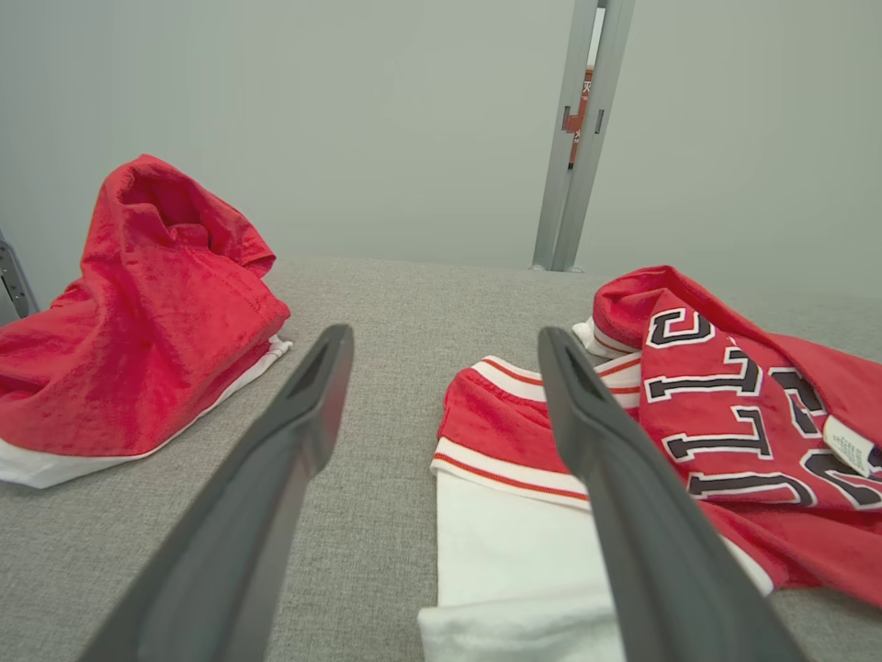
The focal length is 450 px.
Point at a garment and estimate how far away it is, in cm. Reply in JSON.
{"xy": [86, 382], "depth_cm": 21.9}
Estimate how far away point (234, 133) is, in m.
0.705
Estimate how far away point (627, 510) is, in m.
0.066
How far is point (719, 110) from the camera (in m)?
0.666
